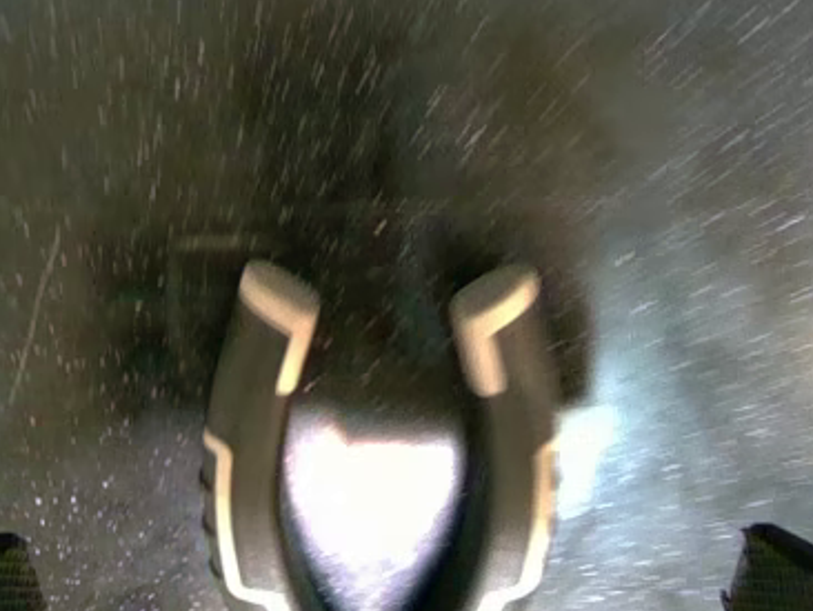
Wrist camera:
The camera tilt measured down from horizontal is 74 degrees.
